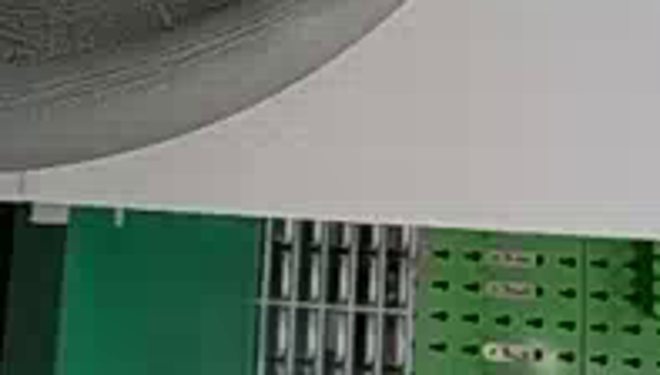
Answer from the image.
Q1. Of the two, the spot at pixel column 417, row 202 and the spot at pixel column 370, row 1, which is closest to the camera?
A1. The spot at pixel column 370, row 1

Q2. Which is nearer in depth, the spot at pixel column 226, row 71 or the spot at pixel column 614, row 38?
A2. The spot at pixel column 226, row 71

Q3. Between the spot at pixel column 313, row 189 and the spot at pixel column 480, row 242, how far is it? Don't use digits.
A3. Eighty-eight centimetres

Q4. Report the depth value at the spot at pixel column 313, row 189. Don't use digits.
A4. Thirty-five centimetres

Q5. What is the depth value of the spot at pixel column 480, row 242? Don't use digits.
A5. One hundred nineteen centimetres

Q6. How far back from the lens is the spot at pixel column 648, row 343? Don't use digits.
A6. One hundred sixteen centimetres

